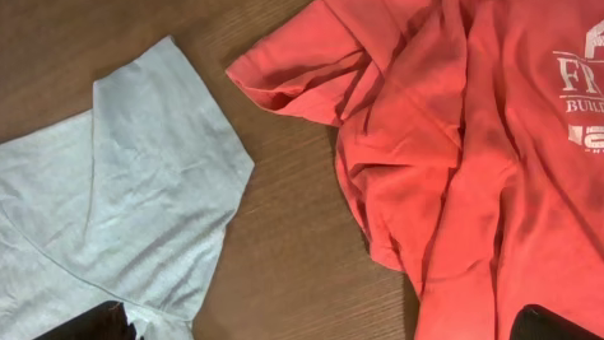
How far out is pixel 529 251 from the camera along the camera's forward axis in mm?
269

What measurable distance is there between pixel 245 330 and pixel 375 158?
0.554 ft

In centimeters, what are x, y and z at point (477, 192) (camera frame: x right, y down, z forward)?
(11.6, 1.5, 26.8)

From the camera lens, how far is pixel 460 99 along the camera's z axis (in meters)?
0.271

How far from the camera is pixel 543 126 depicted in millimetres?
263

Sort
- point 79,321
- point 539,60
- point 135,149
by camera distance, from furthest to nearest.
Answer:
1. point 135,149
2. point 539,60
3. point 79,321

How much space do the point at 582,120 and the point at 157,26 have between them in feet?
1.028

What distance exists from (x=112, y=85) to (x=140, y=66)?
0.028 m

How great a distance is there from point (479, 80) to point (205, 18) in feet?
0.679

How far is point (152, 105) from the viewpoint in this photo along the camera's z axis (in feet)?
1.075

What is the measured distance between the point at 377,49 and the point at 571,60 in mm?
125

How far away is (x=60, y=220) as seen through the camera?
1.127 feet

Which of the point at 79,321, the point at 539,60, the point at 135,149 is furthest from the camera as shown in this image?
the point at 135,149

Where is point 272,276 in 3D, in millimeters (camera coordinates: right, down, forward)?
(-23, 82, 319)

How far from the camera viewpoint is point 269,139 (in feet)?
1.038

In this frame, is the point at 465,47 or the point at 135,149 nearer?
the point at 465,47

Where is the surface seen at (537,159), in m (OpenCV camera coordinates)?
(0.156, -0.007, 0.267)

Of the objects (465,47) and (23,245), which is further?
(23,245)

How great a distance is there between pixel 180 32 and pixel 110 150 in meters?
0.109

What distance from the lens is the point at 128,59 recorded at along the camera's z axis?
33.2 cm

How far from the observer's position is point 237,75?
30.8cm

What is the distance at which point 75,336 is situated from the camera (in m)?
0.076

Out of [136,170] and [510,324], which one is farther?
[136,170]
